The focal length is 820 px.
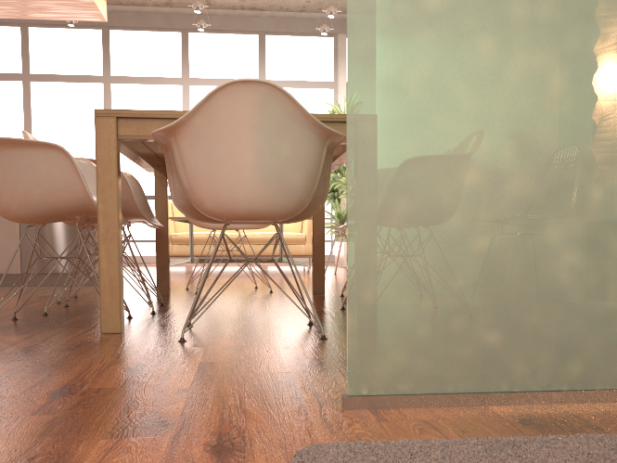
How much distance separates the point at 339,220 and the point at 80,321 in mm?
7169

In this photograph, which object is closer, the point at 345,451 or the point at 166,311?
the point at 345,451

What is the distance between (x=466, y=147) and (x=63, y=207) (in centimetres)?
196

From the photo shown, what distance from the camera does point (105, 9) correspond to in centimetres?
889

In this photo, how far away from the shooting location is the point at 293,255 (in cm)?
953

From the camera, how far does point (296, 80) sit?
1140cm

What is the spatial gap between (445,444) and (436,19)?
86 centimetres

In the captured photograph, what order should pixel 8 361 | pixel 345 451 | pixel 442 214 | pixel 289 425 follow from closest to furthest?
pixel 345 451
pixel 289 425
pixel 442 214
pixel 8 361

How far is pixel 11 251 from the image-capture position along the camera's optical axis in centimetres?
609

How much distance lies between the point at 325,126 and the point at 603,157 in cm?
128

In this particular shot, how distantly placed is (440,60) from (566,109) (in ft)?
0.92

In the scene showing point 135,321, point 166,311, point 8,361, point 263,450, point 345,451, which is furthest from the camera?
point 166,311

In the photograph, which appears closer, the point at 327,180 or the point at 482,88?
the point at 482,88

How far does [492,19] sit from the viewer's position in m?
1.68

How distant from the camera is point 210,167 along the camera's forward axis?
9.21 ft

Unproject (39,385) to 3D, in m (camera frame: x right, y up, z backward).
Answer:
(-0.64, -0.37, -1.96)

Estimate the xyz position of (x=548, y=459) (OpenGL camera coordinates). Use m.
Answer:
(0.36, -0.34, -1.18)

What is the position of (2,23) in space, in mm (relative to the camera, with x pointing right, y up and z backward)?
(-3930, 2652, -11109)

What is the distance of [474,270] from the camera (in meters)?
1.67

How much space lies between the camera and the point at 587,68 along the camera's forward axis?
1693mm

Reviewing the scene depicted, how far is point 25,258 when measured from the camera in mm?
6094

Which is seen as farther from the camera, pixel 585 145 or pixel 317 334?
pixel 317 334

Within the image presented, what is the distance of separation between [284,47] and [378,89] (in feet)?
32.8
